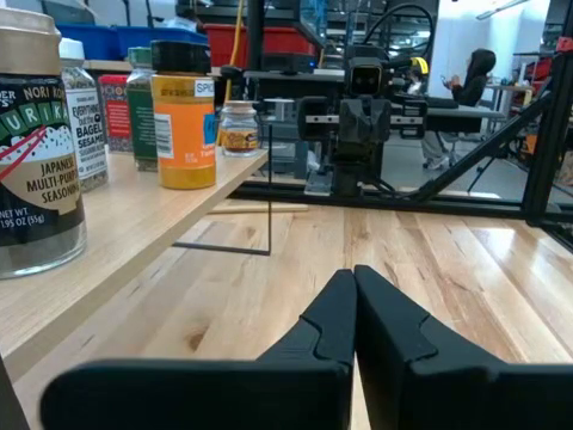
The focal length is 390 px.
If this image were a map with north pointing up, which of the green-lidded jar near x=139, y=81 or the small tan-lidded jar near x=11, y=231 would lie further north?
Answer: the green-lidded jar
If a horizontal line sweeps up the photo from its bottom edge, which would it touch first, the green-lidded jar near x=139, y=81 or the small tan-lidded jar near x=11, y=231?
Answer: the small tan-lidded jar
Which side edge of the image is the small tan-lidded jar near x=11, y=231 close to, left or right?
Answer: left
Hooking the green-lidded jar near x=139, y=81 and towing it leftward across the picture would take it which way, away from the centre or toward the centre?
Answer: away from the centre
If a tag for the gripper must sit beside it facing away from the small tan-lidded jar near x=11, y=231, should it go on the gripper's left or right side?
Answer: right
